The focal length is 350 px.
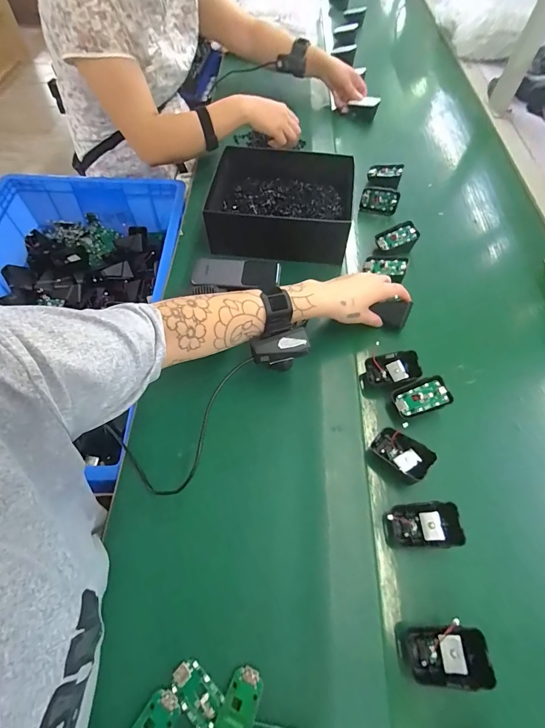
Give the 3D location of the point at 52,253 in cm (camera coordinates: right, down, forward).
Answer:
(-47.3, -23.7, 75.3)

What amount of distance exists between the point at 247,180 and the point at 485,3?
3.969 ft

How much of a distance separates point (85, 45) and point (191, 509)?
76.8 centimetres

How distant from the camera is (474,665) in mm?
317

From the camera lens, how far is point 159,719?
0.31m

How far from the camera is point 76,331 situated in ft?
0.86

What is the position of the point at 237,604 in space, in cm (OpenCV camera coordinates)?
(-3.6, 24.7, 36.2)

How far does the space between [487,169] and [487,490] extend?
645 millimetres

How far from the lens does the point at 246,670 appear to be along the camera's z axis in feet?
1.08

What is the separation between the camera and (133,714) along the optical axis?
0.31m

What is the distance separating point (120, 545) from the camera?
379mm

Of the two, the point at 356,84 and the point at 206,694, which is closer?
the point at 206,694

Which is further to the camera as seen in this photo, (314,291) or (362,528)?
(314,291)

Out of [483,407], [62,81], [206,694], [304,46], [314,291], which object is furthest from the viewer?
[304,46]

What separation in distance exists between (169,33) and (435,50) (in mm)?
1047

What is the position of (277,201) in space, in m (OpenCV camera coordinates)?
(0.009, -0.295, 0.635)

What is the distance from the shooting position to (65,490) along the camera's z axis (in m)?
0.30

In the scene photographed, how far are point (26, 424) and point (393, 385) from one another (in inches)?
15.85

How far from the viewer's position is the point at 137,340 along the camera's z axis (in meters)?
0.32

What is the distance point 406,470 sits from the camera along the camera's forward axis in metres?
0.41

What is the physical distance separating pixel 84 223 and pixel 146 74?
344 mm

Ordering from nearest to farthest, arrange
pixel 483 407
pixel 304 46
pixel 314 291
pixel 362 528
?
pixel 362 528 → pixel 314 291 → pixel 483 407 → pixel 304 46

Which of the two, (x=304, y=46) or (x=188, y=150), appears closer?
(x=188, y=150)
